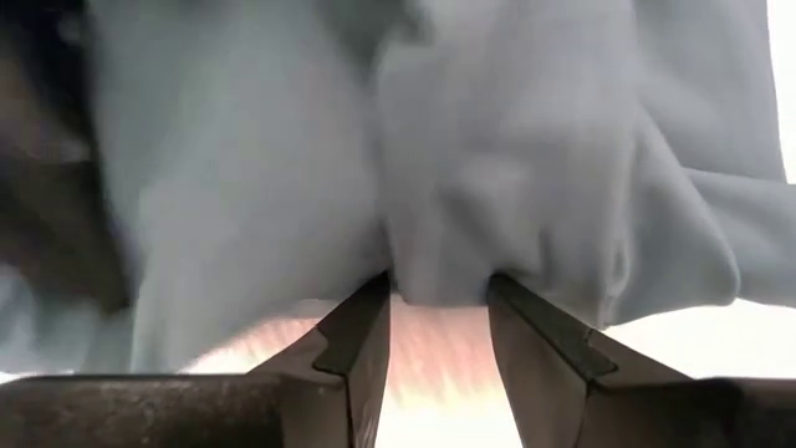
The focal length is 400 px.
- how far to strafe and how far to raise or lower to aim at the teal garment at (537, 142)
Answer in mm. A rough figure will do.
- 22 millimetres to the right and 41 millimetres up.
